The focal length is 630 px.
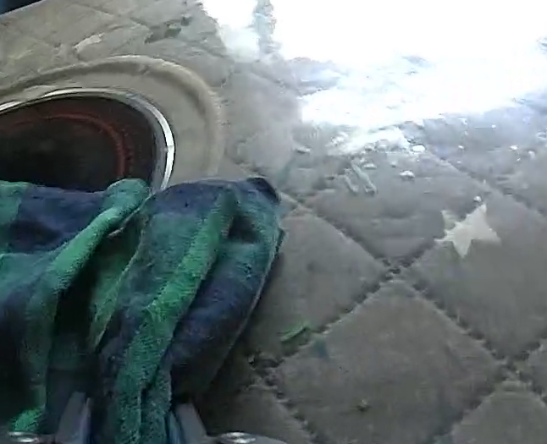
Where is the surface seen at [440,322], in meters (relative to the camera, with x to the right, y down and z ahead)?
(0.053, 0.030, 0.189)

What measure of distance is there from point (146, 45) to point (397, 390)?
0.31 meters

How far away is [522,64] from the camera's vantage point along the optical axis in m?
0.28

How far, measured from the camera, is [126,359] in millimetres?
133

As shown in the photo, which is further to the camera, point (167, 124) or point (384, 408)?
point (167, 124)

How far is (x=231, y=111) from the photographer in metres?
0.31

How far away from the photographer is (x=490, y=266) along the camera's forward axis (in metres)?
0.20

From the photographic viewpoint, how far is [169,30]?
41.7cm

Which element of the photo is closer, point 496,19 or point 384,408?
point 384,408

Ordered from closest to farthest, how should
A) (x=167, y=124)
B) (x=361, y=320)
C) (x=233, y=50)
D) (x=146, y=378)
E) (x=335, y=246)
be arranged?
(x=146, y=378)
(x=361, y=320)
(x=335, y=246)
(x=167, y=124)
(x=233, y=50)

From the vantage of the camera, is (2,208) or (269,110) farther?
(269,110)

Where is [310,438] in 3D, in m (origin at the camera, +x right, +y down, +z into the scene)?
(0.012, 0.060, 0.169)

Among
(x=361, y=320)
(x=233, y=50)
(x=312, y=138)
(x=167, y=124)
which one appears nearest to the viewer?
(x=361, y=320)

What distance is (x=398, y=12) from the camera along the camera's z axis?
1.159 feet

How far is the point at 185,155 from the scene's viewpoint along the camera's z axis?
0.966 feet

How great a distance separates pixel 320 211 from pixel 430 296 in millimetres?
60

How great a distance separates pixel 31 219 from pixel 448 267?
0.16m

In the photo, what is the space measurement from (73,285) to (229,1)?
0.32 meters

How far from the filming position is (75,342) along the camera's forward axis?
0.519 feet

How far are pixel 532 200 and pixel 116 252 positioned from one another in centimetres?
14.8

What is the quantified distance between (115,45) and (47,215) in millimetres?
225

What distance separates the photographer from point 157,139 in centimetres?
31.4

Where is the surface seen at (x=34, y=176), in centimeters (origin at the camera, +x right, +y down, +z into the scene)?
(-12.9, -2.6, 32.4)
